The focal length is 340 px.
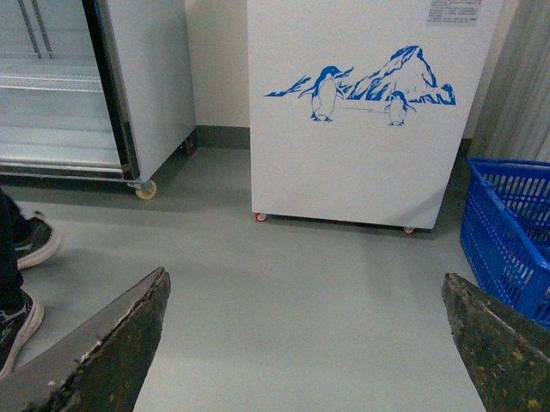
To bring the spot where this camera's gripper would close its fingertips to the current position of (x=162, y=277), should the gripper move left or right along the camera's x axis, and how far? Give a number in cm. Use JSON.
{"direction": "left", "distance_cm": 4.0}

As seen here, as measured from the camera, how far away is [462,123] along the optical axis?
798mm

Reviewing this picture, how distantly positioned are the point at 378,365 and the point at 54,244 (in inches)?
32.93

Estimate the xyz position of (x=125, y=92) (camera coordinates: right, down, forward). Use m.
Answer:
(-0.383, -0.306, 0.877)

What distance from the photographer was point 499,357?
77mm

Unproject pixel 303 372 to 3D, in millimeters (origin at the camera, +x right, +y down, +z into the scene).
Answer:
(56, 312, 658)

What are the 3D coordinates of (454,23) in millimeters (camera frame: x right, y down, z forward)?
(369, -386, 698)

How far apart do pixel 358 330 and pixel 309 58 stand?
61.2 centimetres

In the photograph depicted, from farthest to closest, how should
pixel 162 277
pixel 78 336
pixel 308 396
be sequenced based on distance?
pixel 308 396 → pixel 162 277 → pixel 78 336

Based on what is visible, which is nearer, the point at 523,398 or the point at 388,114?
the point at 523,398

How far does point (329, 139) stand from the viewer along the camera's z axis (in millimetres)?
867

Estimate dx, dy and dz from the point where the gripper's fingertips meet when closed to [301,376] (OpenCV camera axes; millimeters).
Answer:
(42, 296, 552)

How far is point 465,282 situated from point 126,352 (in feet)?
0.28

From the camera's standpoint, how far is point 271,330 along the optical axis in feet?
2.42

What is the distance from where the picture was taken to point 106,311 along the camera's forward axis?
7.8cm

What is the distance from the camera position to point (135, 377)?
3.22 inches

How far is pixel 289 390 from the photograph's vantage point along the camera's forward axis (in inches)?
24.87

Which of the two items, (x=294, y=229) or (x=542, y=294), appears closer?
(x=542, y=294)

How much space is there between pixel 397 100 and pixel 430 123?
3.82 inches

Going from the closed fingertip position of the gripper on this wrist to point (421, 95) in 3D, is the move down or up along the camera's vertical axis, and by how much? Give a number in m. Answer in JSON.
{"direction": "up", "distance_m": 0.285}

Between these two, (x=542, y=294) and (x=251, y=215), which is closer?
(x=542, y=294)

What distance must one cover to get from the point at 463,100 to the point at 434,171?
0.18m

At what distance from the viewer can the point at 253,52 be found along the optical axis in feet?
2.60

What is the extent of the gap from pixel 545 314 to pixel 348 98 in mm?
614

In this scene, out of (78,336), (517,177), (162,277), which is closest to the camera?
(78,336)

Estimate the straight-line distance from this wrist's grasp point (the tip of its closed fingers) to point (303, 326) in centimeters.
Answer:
68.7

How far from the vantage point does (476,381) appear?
0.279 ft
